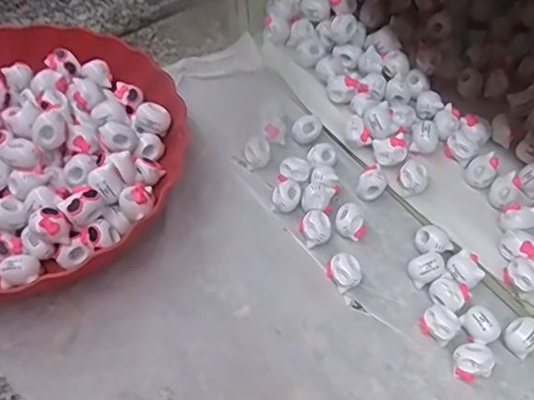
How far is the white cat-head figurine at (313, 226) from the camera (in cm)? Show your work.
Edges: (313, 209), (313, 247)
Physical span: about 2.8 cm
Apparent span = 247 - 209 = 38 px
Focal length: about 530 px
Depth = focal length * physical span / apparent span = 530 * 2.8 / 38 = 39.1 cm
